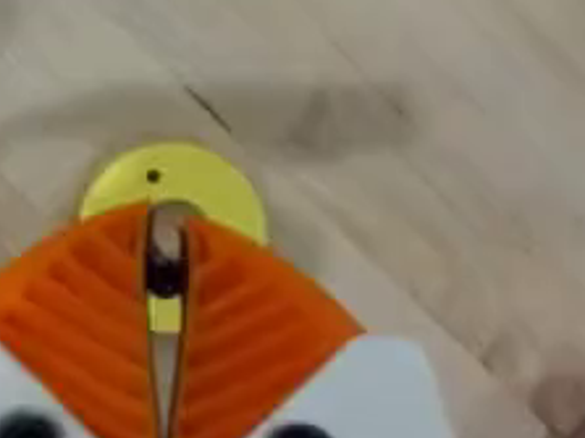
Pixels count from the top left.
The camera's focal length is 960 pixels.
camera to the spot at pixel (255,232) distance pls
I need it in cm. ~46.0 centimeters
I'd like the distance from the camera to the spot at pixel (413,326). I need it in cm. ~49.9 centimeters
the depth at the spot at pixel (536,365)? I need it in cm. ~51.8 centimeters
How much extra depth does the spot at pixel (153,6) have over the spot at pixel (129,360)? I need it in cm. ~28.6 centimeters
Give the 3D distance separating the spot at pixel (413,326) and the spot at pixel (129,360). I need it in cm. ~34.8 centimeters
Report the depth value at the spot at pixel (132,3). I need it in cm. ~44.6 centimeters
